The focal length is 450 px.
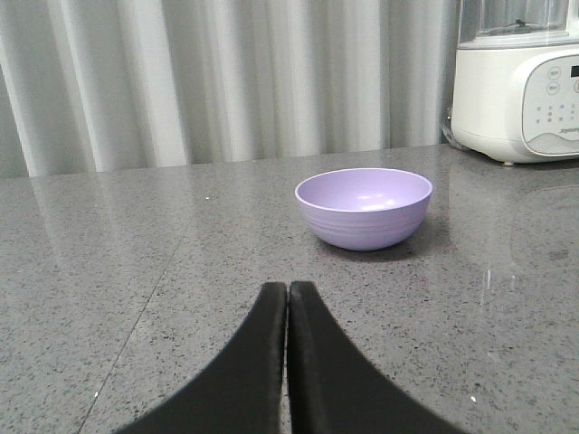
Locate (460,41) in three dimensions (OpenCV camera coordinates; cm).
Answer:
(27.8, -26.6, 74.2)

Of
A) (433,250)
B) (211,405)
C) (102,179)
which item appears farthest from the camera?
(102,179)

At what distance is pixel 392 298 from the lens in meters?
0.365

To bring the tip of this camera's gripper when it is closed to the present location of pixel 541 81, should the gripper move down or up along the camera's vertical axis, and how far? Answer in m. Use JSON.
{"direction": "up", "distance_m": 0.188}

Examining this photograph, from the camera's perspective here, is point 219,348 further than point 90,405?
Yes

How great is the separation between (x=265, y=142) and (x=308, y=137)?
8.4 cm

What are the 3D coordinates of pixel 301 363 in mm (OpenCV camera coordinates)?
(2, 29, 83)

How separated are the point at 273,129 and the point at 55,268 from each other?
48.8cm

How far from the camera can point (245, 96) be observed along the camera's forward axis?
817 mm

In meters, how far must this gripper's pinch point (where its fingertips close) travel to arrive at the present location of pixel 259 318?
0.027

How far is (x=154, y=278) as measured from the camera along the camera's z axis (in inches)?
16.96

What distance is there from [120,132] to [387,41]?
1.691 feet

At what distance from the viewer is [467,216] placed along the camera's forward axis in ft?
1.674

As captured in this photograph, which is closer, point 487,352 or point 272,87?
point 487,352

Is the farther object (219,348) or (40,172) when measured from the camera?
(40,172)

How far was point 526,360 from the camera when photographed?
287 mm

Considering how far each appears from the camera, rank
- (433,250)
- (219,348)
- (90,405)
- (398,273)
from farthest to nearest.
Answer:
(433,250), (398,273), (219,348), (90,405)

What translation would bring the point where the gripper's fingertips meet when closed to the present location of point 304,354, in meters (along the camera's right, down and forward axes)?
(0.003, -0.002, -0.037)

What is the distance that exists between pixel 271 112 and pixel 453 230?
1.537 feet

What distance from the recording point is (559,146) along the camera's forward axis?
62.1 centimetres

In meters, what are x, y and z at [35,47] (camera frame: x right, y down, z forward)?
(-0.448, -0.275, 0.801)

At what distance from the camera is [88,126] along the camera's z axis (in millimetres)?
826

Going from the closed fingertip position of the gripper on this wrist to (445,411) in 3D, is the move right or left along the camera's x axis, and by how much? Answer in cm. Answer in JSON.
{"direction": "right", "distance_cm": 8.7}

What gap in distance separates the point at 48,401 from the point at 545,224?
47.1 centimetres

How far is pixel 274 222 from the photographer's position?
1.762 ft

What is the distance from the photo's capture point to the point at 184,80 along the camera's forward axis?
81.5 centimetres

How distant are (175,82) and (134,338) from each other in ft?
1.836
